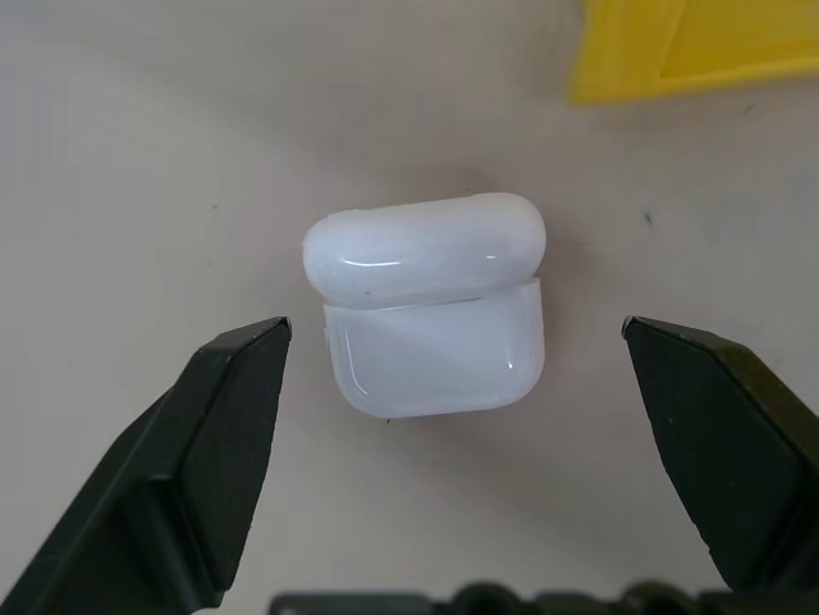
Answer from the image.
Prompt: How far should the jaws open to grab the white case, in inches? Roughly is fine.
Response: 2 inches

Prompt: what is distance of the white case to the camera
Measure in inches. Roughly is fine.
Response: 4 inches

